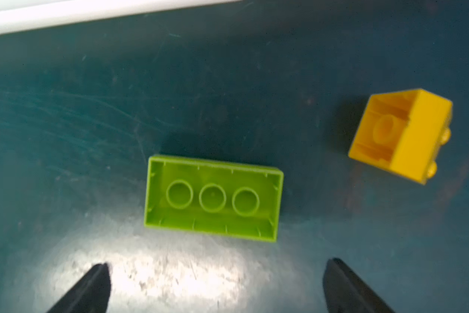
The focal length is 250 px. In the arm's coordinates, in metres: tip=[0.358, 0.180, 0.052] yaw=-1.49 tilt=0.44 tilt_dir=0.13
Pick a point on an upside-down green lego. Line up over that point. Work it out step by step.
Upside-down green lego: at (214, 197)
Going straight down, the gripper lands at: (216, 241)
Error right in the image ≈ -0.001 m
Error up in the image ≈ 0.024 m
Image right, in the arm's axes = (cos(yaw), sin(yaw)) = (cos(-1.49), sin(-1.49)) = (0.081, -0.997)
Image up, in the arm's axes = (-sin(yaw), cos(yaw)) = (0.997, 0.081)
Move = error right · image right + error up · image up = -0.001 · (0.081, -0.997) + 0.024 · (0.997, 0.081) = (0.024, 0.003) m
New position = tip + move = (0.358, 0.180) + (0.024, 0.003) = (0.382, 0.183) m
Distance to move = √(0.024² + 0.003²) = 0.024 m
Lined up already (within 0.02 m)? 0.024 ≥ 0.02, so no
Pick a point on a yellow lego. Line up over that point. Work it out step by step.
Yellow lego: at (402, 135)
Going straight down, the gripper lands at: (216, 241)
Error right in the image ≈ 0.074 m
Error up in the image ≈ 0.053 m
Image right, in the arm's axes = (cos(yaw), sin(yaw)) = (cos(-1.49), sin(-1.49)) = (0.081, -0.997)
Image up, in the arm's axes = (-sin(yaw), cos(yaw)) = (0.997, 0.081)
Move = error right · image right + error up · image up = 0.074 · (0.081, -0.997) + 0.053 · (0.997, 0.081) = (0.059, -0.069) m
New position = tip + move = (0.358, 0.180) + (0.059, -0.069) = (0.417, 0.111) m
Distance to move = √(0.059² + (-0.069)²) = 0.091 m
Lined up already (within 0.02 m)? 0.091 ≥ 0.02, so no
